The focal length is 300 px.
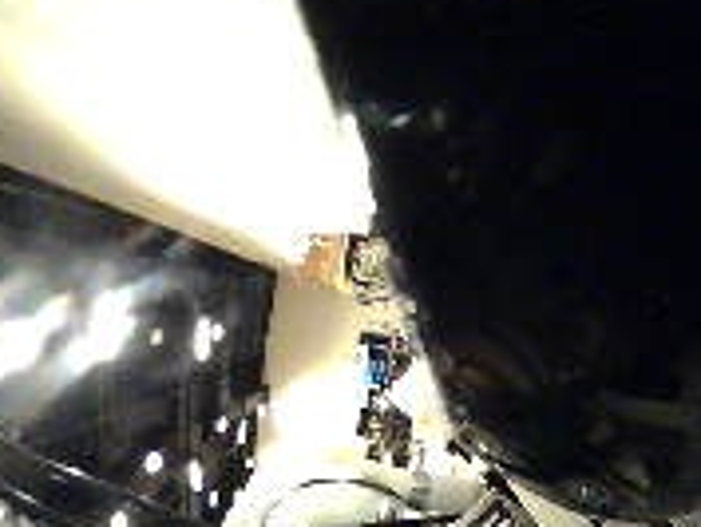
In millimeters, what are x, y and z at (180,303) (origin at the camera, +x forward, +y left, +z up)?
(3903, 2428, -499)

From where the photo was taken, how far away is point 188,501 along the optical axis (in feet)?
11.51

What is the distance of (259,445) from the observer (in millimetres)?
5605

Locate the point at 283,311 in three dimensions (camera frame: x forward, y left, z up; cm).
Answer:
(619.1, 142.4, -97.8)

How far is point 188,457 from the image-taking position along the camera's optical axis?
3.70m

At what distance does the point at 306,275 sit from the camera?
9.072 feet

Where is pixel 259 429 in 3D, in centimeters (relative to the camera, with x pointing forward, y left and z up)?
(569.2, 199.8, -354.6)

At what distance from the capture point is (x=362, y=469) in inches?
21.42

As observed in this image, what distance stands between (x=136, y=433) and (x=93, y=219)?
8.854ft

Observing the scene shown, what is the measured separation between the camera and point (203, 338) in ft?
13.56

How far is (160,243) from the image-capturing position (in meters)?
3.57

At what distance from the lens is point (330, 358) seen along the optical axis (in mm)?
5676

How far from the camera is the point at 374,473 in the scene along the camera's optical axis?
538mm
